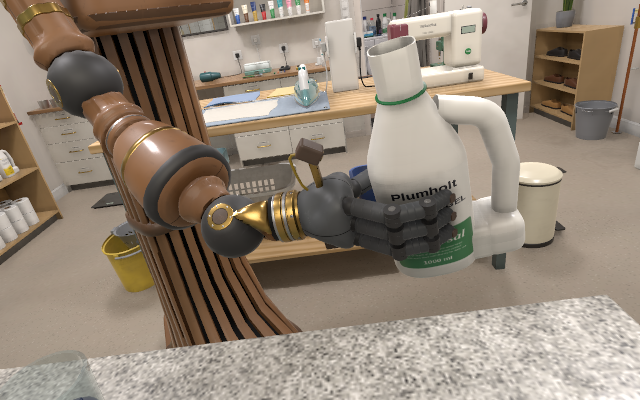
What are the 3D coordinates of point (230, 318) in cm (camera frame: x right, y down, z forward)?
(-26.9, 35.6, 115.6)

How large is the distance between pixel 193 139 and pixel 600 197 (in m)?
2.546

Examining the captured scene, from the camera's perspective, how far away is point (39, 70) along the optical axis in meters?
3.598

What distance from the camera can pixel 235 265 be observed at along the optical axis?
117.1cm

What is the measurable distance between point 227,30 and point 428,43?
212.5 cm

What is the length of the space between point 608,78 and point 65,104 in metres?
3.880

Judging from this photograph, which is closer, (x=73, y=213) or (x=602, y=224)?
(x=602, y=224)

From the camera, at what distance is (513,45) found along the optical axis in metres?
3.546

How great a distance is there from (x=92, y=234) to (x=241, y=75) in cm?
188.2

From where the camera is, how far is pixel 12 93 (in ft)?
10.648

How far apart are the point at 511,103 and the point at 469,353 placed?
1397 millimetres

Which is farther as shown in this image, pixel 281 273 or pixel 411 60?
pixel 281 273

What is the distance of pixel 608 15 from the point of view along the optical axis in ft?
10.370

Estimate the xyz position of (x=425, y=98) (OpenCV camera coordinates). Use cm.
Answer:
(9.5, -9.2, 34.7)

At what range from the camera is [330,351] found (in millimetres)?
356

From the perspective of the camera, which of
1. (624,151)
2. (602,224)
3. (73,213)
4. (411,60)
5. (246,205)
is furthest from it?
(73,213)

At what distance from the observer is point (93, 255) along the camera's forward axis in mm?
2507

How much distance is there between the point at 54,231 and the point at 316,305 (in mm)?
2349

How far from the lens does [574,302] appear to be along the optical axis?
368 mm

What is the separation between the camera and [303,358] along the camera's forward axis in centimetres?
35.3

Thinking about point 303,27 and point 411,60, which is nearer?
point 411,60

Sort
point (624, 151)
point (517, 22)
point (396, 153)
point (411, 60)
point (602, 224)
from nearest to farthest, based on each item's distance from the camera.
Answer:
point (411, 60) < point (396, 153) < point (602, 224) < point (624, 151) < point (517, 22)

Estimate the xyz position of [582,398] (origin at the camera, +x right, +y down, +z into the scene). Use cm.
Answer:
(19.3, 14.6, 28.3)
